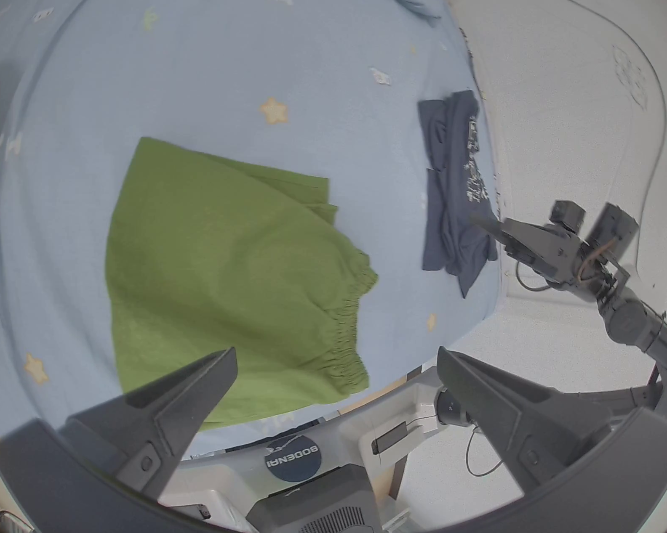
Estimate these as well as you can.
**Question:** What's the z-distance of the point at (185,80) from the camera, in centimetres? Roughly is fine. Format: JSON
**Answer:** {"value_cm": 16}

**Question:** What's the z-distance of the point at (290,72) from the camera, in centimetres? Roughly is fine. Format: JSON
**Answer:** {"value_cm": 22}

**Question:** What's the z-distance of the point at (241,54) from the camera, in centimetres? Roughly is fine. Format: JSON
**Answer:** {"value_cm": 19}

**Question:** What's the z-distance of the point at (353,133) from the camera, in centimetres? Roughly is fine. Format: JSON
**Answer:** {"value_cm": 29}

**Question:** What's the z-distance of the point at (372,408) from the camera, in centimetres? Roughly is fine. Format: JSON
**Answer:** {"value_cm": 36}

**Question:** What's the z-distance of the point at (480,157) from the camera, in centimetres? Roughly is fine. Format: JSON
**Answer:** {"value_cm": 52}

